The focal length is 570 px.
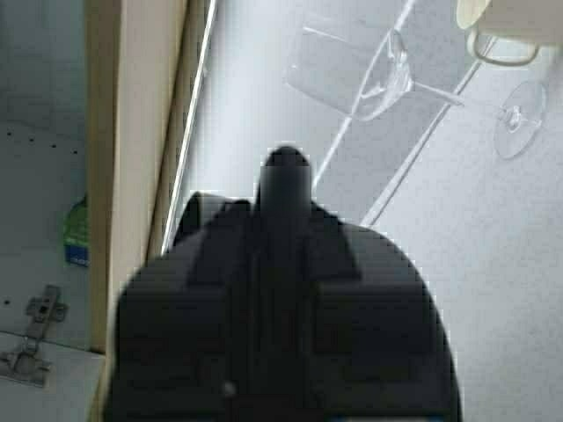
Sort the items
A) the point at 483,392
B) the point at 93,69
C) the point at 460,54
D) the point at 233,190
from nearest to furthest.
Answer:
the point at 93,69
the point at 483,392
the point at 460,54
the point at 233,190

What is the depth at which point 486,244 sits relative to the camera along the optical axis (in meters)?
0.49

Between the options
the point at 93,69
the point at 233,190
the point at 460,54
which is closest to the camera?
the point at 93,69

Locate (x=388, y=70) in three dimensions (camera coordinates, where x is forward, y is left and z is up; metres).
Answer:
(0.458, -0.064, 0.100)

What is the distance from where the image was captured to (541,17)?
424mm

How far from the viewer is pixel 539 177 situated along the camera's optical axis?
0.44m

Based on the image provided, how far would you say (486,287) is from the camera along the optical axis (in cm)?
47.1

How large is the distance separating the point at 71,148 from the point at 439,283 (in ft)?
1.80

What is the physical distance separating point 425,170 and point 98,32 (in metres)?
0.47

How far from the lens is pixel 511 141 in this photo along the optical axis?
0.49 metres

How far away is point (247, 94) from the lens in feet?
2.35

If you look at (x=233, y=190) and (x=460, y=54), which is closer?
(x=460, y=54)

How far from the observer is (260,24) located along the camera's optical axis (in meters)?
0.63

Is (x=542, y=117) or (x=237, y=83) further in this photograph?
(x=237, y=83)

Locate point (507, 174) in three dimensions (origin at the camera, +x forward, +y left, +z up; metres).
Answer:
(0.486, -0.169, 0.017)

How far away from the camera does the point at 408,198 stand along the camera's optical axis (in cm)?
71.4

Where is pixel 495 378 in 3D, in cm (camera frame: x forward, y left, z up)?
(42.5, -14.0, -13.8)

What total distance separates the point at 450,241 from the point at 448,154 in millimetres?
112

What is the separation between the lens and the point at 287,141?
777mm

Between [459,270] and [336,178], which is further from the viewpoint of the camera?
[336,178]

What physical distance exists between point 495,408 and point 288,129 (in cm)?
45.1

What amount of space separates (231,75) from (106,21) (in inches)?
16.38

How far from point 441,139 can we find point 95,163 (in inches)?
16.16
